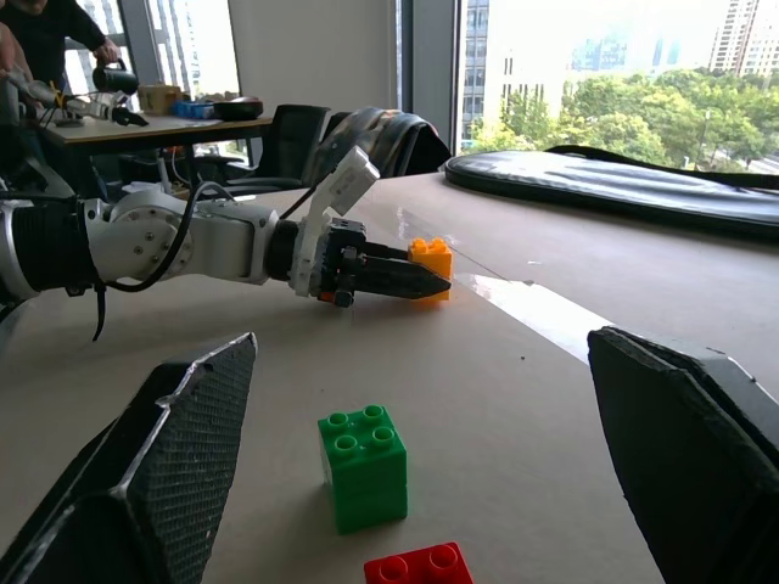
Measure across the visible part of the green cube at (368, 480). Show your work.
Real size ≈ 4.9 cm
Edges: (354, 412), (378, 525)
Size in the image = √((378 - 354)² + (525 - 412)²) = 116 px
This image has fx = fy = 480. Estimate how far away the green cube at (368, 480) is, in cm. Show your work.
Distance from the camera = focal length × real size / size in the image = 480 × 4.9 / 116 = 20.3 cm
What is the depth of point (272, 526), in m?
0.21
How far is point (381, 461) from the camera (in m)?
0.19
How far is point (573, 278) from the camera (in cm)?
41.3
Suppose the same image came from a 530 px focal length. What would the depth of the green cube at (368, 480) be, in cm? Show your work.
Distance from the camera = focal length × real size / size in the image = 530 × 4.9 / 116 = 22.4 cm
